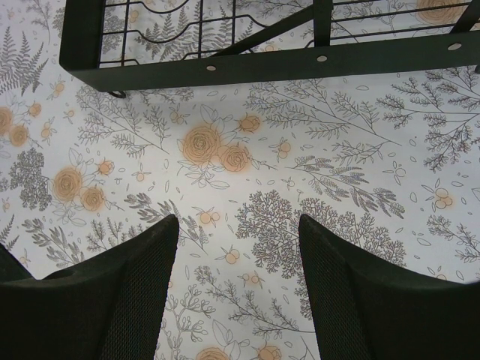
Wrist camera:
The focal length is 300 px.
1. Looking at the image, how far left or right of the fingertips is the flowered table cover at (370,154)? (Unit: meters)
Estimate: 0.12 meters to the right.
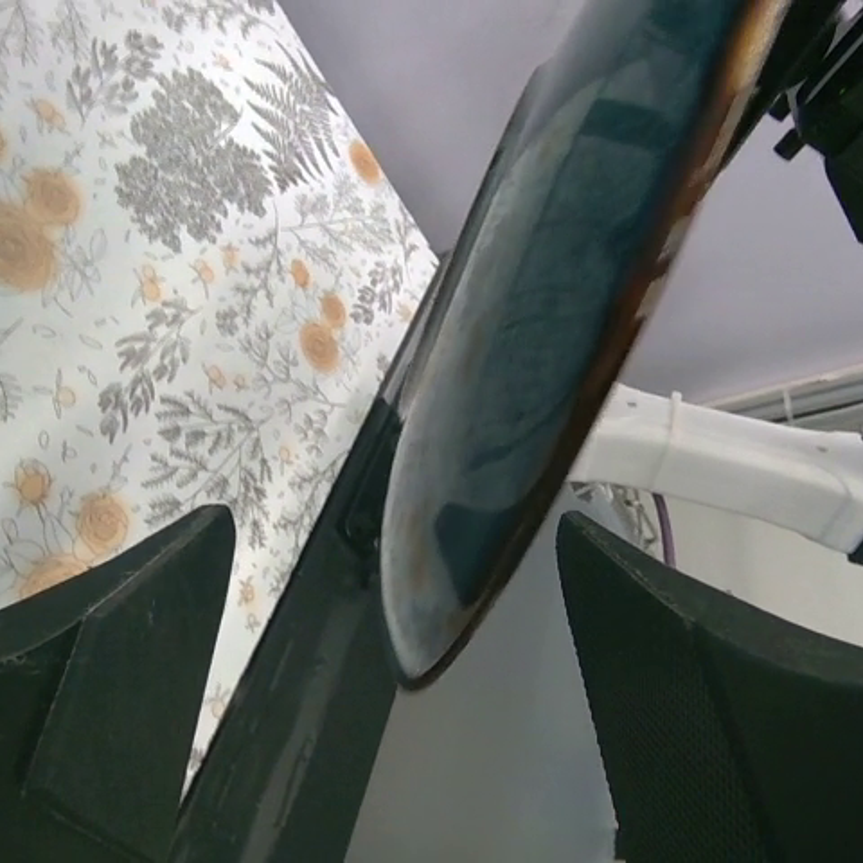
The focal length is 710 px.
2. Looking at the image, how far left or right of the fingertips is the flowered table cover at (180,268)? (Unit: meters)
Estimate: 0.13 meters to the left.
